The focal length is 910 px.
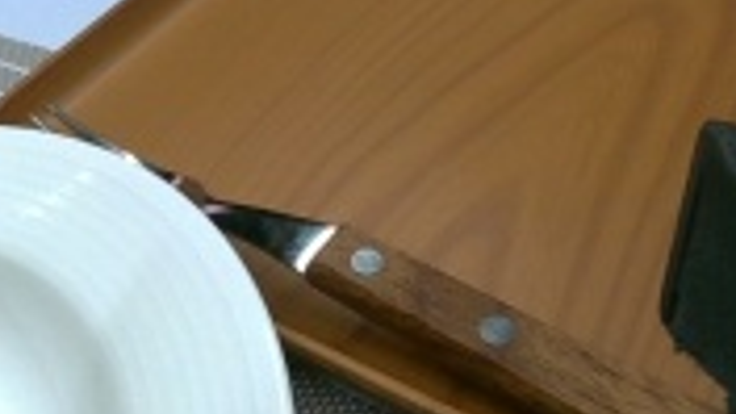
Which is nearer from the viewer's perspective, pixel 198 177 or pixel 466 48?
pixel 198 177

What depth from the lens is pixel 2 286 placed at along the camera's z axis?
0.183 metres

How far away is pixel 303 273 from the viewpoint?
0.175 meters

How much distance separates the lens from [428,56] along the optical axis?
249mm

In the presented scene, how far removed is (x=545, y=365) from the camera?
15.6 cm

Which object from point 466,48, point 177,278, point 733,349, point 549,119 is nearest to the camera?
point 733,349

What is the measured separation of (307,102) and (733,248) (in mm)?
162

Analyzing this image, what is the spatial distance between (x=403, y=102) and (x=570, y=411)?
105 millimetres

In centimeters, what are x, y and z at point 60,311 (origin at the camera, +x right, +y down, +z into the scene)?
(-6.0, 2.1, 17.2)

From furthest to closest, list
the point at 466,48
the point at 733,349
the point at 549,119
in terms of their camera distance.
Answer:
1. the point at 466,48
2. the point at 549,119
3. the point at 733,349

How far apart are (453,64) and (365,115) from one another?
28 mm

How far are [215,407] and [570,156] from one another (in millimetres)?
106

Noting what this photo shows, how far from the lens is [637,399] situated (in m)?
0.151

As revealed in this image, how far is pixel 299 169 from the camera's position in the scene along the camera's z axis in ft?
0.732

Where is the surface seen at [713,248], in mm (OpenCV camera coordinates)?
(33, 4, 95)

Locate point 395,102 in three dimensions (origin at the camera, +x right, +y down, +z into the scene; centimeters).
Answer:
(0.6, -2.7, 23.6)

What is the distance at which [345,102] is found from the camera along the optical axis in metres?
0.240

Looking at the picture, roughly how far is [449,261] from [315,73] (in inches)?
3.20

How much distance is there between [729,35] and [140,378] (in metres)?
0.165

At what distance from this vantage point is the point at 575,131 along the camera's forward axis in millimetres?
218

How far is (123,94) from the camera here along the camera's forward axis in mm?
261

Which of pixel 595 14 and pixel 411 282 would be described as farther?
pixel 595 14

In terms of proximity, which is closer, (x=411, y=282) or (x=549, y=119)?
(x=411, y=282)
